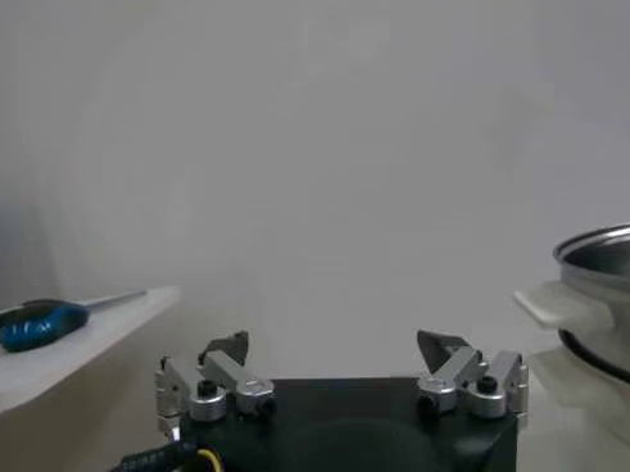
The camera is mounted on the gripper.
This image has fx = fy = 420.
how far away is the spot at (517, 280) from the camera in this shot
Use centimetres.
62.9 centimetres.
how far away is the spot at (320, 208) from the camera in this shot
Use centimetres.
65.1 centimetres.
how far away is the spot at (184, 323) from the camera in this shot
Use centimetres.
69.6 centimetres.
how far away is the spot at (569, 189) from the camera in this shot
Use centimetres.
60.5 centimetres.
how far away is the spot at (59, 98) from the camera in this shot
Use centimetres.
68.3 centimetres.
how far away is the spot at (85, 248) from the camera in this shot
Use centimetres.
70.0 centimetres.
